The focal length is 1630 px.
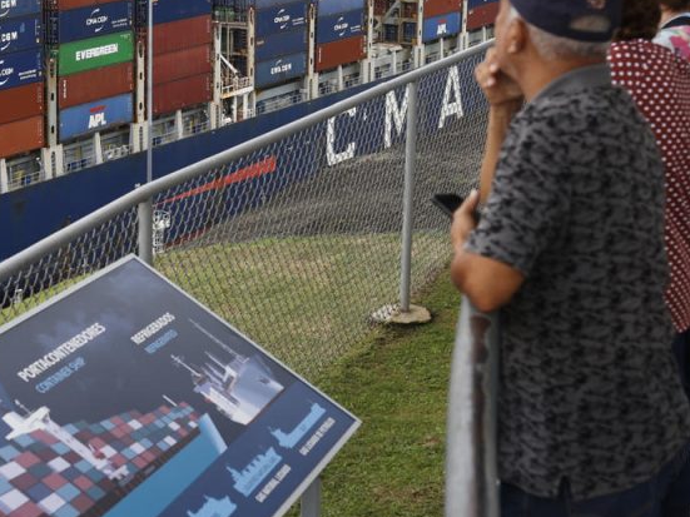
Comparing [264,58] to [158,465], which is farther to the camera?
[264,58]

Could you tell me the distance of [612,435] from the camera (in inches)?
111

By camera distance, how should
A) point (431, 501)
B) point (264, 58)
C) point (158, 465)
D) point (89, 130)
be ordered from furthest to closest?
point (264, 58), point (89, 130), point (431, 501), point (158, 465)

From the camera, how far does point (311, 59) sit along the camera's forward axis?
125ft

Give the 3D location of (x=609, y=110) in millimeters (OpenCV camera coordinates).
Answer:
(435, -246, 2765)

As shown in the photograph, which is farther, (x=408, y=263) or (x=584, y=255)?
(x=408, y=263)

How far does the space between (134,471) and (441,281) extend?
17.5ft

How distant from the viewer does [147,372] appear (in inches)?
144

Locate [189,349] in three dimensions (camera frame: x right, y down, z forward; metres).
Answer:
(-0.37, 0.22, 3.84)

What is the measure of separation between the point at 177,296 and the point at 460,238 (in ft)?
4.13

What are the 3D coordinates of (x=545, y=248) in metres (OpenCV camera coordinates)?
(0.33, -0.02, 2.74)

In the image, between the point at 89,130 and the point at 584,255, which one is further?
the point at 89,130

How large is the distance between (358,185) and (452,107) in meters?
1.20

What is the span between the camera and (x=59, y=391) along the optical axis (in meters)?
3.34

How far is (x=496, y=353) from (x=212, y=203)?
5.01 meters

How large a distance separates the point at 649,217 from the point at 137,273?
144 cm

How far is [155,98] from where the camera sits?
32687 mm

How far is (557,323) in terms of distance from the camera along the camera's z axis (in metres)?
2.81

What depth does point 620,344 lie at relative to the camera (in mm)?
2829

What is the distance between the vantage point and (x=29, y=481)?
311 centimetres

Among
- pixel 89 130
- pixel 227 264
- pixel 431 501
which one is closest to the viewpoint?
pixel 431 501

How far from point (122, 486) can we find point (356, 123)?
4.76m

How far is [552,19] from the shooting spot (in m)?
2.75
